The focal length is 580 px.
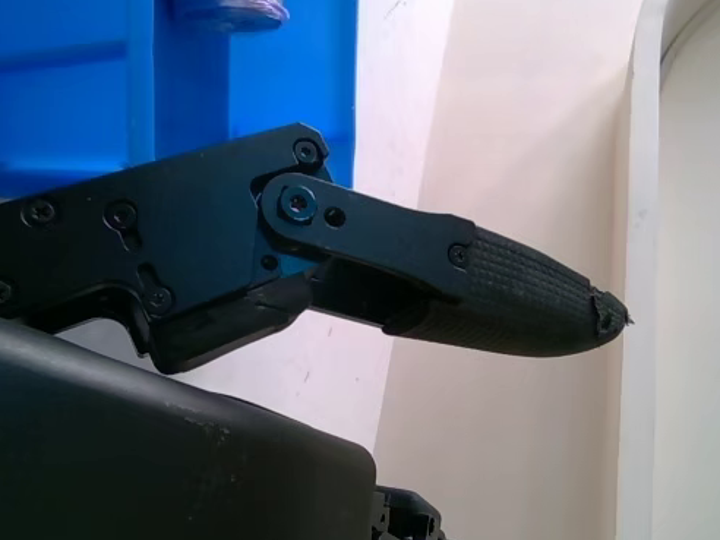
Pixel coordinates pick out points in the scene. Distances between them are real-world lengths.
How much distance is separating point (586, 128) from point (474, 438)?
42.6 cm

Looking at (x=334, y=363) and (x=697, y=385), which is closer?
(x=334, y=363)

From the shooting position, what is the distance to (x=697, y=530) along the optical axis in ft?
2.086

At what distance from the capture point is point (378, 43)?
0.483 metres

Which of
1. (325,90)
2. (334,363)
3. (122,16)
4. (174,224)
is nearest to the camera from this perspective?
(174,224)

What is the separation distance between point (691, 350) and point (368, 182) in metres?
0.485

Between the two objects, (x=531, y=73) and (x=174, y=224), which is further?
(x=531, y=73)

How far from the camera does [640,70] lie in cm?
65.6

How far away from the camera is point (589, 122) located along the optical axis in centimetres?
77.0

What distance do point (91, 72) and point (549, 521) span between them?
0.605 m

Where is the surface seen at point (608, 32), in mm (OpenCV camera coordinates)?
(335, -320, 806)

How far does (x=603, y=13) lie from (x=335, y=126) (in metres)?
0.695

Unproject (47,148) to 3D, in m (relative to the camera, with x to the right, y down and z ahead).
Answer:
(-0.093, -0.036, 0.169)

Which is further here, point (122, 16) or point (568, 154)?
point (568, 154)

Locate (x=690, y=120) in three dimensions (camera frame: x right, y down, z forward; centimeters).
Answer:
(43.5, -19.6, 78.3)

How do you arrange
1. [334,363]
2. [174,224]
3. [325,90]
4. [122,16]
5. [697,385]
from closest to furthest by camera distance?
[174,224] → [122,16] → [325,90] → [334,363] → [697,385]

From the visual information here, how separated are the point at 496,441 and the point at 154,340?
61.4 cm

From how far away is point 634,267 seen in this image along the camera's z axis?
23.43 inches

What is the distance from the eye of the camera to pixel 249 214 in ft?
0.276

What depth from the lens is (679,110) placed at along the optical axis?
0.791 meters

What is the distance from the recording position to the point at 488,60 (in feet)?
2.764

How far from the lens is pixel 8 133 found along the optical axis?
17.2 centimetres

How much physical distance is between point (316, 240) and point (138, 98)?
0.289 ft
